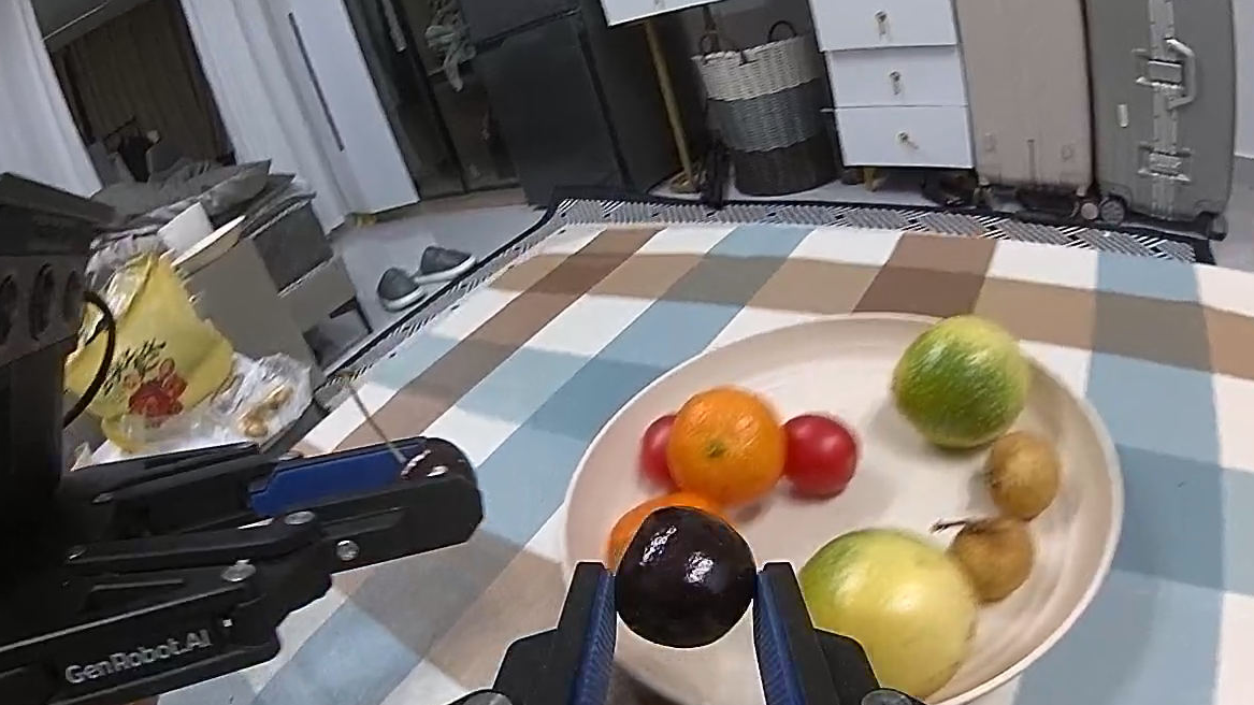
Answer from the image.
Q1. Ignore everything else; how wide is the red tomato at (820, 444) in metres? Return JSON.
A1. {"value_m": 0.032}

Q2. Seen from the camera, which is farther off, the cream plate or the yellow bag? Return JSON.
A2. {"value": "yellow bag"}

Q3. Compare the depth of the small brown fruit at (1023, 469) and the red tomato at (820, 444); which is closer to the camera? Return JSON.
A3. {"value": "small brown fruit"}

